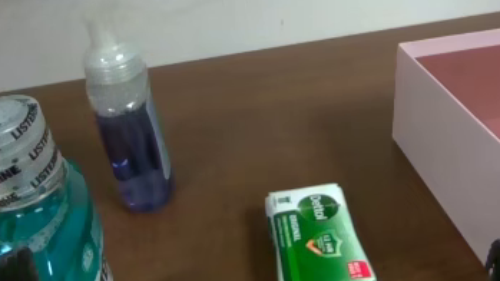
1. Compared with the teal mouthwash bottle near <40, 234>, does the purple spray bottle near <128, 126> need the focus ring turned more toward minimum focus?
no
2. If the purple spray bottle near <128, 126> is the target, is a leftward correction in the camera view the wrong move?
no
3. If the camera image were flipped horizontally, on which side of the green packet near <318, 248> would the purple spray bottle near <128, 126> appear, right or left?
right
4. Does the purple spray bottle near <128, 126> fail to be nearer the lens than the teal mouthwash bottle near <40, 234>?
yes
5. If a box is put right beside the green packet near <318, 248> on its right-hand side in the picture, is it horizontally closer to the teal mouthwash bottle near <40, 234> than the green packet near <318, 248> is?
no
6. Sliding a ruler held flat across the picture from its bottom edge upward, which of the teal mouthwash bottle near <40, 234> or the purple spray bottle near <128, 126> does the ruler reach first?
the teal mouthwash bottle
